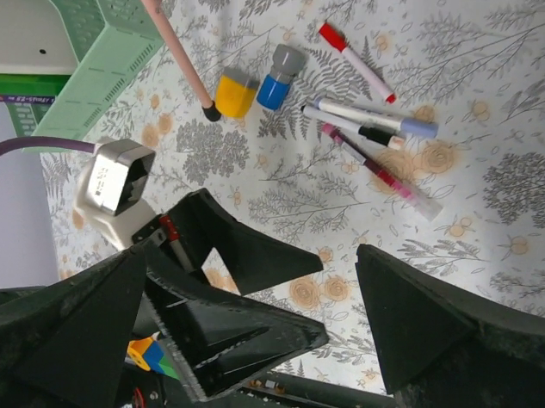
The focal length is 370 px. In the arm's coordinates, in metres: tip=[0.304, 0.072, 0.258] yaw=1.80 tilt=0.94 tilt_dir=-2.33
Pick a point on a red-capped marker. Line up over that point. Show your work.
Red-capped marker: pixel (333, 38)
Spot straight below the gripper: (413, 196)
Gap right in the image: about -0.080 m
Gap up in the image: about 0.152 m
Image right, in the arm's axes = (cos(yaw), sin(yaw)) = (cos(1.80), sin(1.80)) = (-0.227, 0.974)
Image up, in the arm's axes = (-sin(yaw), cos(yaw)) = (-0.974, -0.227)
Move = gap right * image right + gap up * image up = -0.080 * (-0.227, 0.974) + 0.152 * (-0.974, -0.227) = (-0.130, -0.112) m
New position = tip + move = (0.304, 0.072) + (-0.130, -0.112) = (0.174, -0.040) m
Length of the move = sqrt((-0.130)^2 + (-0.112)^2) = 0.172 m
Already lined up (within 0.02 m)? 0.172 >= 0.02, so no
